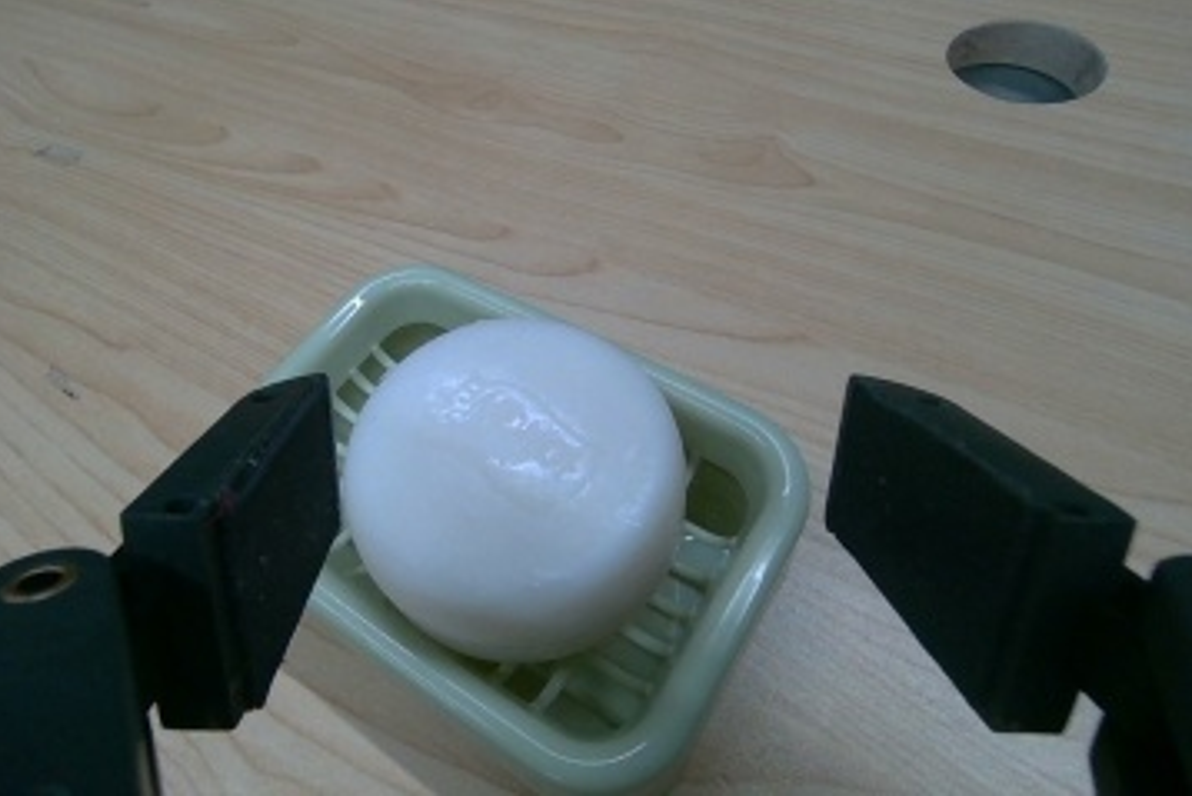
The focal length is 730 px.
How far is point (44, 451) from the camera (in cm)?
21.3
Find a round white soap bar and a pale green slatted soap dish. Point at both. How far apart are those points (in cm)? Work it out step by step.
Round white soap bar: pixel (514, 487), depth ≈ 12.8 cm
Pale green slatted soap dish: pixel (591, 717), depth ≈ 13.3 cm
Offset in the image plane ≈ 4.5 cm
Depth offset = 13.3 - 12.8 = 0.5 cm
Total distance = sqrt(offset in the image plane^2 + depth offset^2) = sqrt(4.5^2 + 0.5^2) = 4.5 cm
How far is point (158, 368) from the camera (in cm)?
22.5
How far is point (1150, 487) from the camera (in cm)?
16.8
